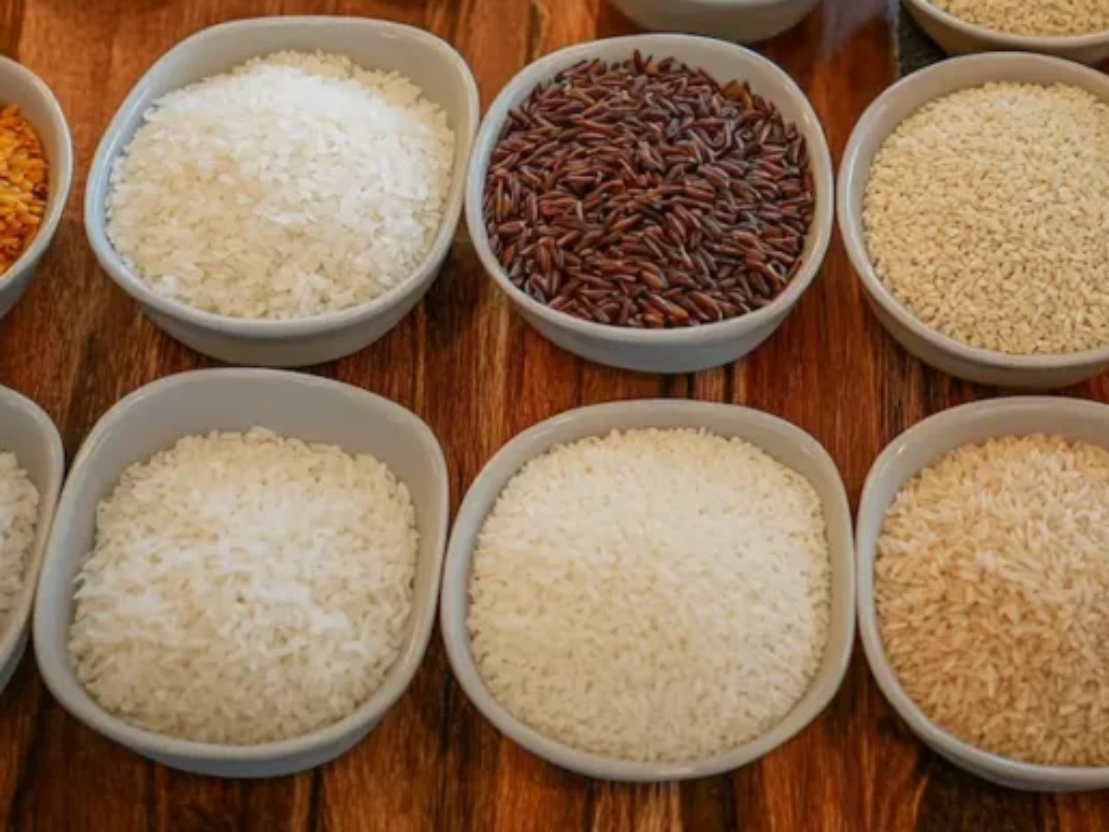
Q: For the bowl of jasmine rice at (284, 185), is its width over 20cm? Reply YES or NO.
A: NO
Q: Could you tell me how far apart the bowl of jasmine rice at (284, 185) and the bowl of brown rice at (1056, 592) really are, in cm? Reply in plain English.
A: The 3D distance between the bowl of jasmine rice at (284, 185) and the bowl of brown rice at (1056, 592) comes to 26.8cm.
Q: What depth does the camera see the bowl of jasmine rice at (284, 185) at, in cm? Reply in plain English.
A: Measured from the camera, the bowl of jasmine rice at (284, 185) is 74.9cm away.
